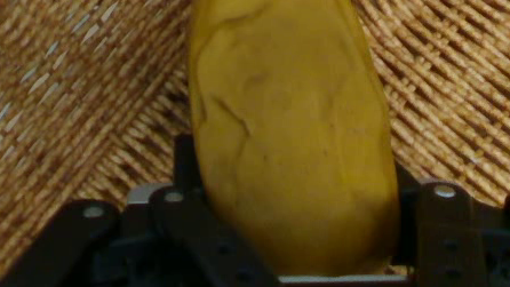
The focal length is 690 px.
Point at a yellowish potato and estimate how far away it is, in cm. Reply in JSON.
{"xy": [291, 159], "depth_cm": 15.3}
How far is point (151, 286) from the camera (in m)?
0.144
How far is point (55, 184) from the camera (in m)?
0.215
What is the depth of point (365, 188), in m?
0.152
